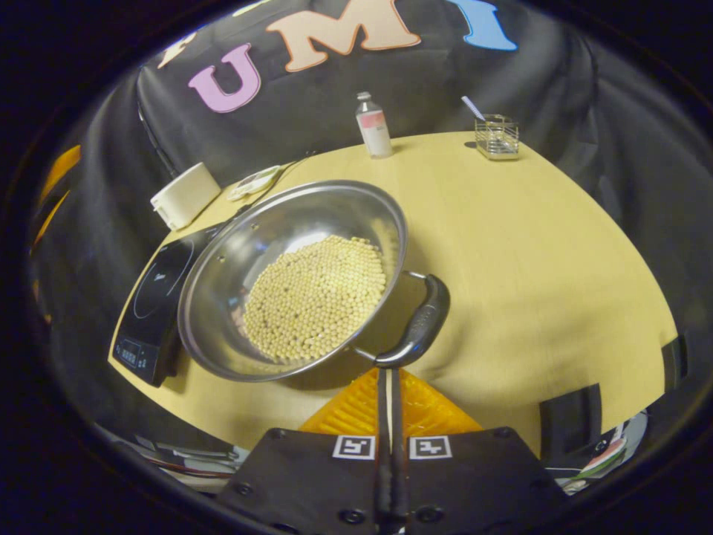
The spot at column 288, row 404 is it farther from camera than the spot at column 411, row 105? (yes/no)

No.

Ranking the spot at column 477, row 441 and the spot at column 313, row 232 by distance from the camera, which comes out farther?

The spot at column 313, row 232.

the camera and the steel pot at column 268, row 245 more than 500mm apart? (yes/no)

No.

